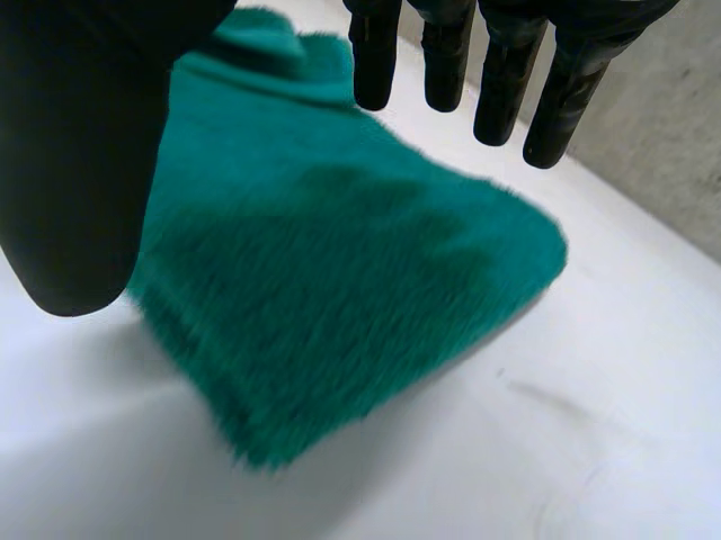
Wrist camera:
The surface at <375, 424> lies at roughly 5.8 inches from the camera.
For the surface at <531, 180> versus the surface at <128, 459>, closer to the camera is the surface at <128, 459>.
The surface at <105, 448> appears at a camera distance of 4.8 inches.
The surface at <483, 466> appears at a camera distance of 6.0 inches.
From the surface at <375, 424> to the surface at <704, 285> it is 17.5 inches.
